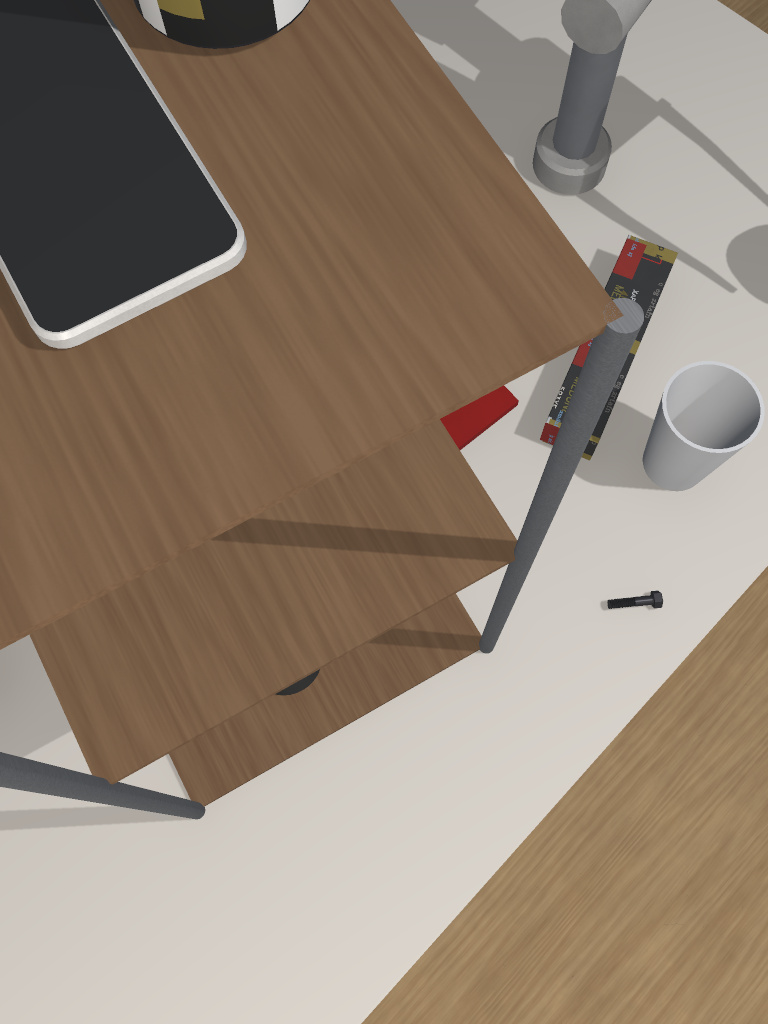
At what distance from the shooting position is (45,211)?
306mm

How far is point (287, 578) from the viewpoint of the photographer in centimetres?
53.4

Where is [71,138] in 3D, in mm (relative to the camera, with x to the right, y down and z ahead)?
(-101, -121, 316)

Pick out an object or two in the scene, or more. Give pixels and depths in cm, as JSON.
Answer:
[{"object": "bolt", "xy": [637, 601], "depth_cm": 77.8}]

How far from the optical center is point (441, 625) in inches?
30.68

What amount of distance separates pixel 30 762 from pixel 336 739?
384 millimetres

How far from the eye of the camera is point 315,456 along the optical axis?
287mm

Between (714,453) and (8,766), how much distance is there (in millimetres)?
534

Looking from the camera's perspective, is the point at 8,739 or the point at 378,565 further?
the point at 8,739

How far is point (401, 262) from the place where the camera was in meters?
0.308

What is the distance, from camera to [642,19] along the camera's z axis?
0.987 metres

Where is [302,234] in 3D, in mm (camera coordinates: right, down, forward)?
(-26, -89, 312)

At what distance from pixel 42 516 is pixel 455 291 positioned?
0.142m

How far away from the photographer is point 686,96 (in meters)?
0.955

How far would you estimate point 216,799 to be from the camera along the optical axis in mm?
742

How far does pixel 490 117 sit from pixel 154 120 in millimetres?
706

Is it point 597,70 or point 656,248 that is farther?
point 656,248

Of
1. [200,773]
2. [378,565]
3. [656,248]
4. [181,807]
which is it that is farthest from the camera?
[656,248]
